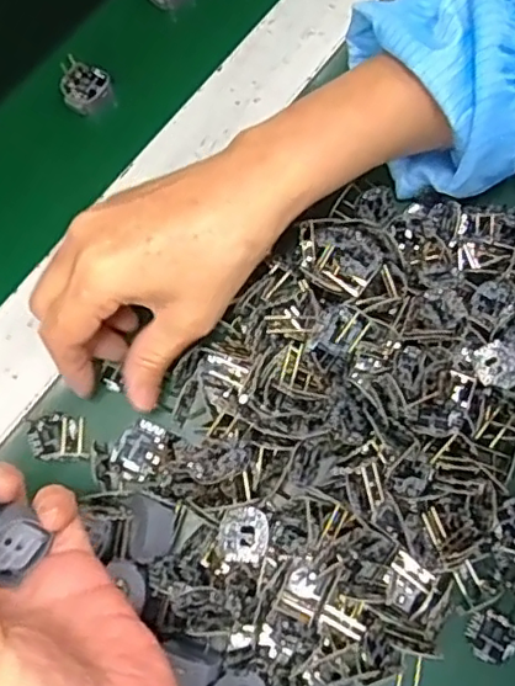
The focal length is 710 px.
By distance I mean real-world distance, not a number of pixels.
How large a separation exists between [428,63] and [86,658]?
280 mm

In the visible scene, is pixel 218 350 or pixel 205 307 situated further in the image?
pixel 218 350

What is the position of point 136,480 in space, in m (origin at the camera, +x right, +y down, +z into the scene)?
(-0.058, 0.066, 0.366)

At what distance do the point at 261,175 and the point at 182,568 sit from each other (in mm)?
187

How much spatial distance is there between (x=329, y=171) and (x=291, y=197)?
0.072 ft

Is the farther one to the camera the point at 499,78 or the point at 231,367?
the point at 231,367

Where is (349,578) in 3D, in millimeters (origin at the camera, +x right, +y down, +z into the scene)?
(45, 111, 349)

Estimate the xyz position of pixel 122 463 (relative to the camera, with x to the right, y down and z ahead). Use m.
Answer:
(-0.065, 0.058, 0.367)

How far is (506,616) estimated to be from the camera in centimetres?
34.5

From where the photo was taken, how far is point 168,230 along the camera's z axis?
0.998ft

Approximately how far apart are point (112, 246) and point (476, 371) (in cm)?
18.4

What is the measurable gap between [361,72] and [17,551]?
25.7 centimetres

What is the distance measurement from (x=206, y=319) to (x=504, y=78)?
0.179m

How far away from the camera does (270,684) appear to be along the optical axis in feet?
1.086

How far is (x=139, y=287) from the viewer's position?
308 millimetres

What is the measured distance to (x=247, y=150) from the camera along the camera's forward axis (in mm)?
314

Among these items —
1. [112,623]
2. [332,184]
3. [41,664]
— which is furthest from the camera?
[332,184]

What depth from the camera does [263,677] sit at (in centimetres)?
33.2

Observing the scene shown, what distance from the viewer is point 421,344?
356mm

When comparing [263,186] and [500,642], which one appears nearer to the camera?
[263,186]

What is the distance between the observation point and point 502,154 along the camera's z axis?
33.2 cm

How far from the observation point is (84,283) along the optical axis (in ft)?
1.009

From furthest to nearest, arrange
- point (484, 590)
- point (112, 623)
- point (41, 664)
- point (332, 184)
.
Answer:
point (484, 590), point (332, 184), point (112, 623), point (41, 664)
